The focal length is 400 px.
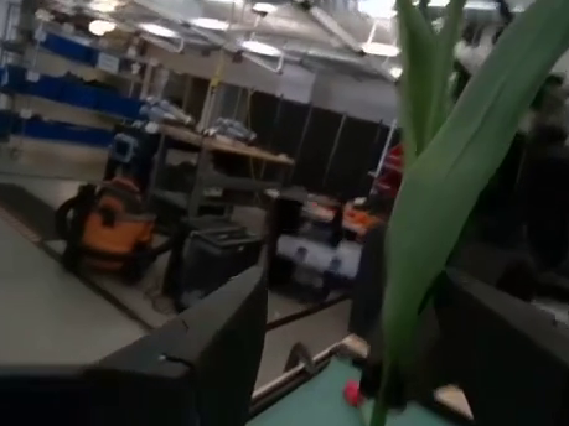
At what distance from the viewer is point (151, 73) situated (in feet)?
18.298

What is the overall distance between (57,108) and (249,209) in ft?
9.438

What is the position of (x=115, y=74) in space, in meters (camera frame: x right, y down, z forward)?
(-2.225, -1.836, 5.546)

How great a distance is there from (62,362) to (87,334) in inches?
9.94

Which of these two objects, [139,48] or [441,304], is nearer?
[441,304]

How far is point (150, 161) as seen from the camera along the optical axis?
4029 mm

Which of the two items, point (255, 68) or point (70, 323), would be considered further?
point (255, 68)

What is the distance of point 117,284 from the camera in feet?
9.146

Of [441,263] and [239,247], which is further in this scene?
[239,247]

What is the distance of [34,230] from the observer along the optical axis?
3.263m

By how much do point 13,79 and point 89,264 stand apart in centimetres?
349.3

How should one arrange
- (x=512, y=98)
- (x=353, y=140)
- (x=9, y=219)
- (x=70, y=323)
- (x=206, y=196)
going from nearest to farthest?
(x=512, y=98)
(x=70, y=323)
(x=9, y=219)
(x=206, y=196)
(x=353, y=140)

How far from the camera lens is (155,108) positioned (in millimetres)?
4124

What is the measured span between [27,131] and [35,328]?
13.185 ft

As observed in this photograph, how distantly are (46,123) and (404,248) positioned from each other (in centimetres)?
616.7

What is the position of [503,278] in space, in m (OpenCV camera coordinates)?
(0.081, 0.024, 0.141)

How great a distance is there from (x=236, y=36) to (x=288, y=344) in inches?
169.54

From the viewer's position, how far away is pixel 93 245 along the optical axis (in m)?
2.780

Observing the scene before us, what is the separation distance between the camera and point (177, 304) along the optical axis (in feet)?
8.731

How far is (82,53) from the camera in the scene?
210.30 inches

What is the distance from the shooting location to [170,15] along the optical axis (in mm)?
5455

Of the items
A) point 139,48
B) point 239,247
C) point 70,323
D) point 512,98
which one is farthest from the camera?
point 139,48

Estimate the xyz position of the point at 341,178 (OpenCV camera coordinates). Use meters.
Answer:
(0.714, -0.421, 4.944)
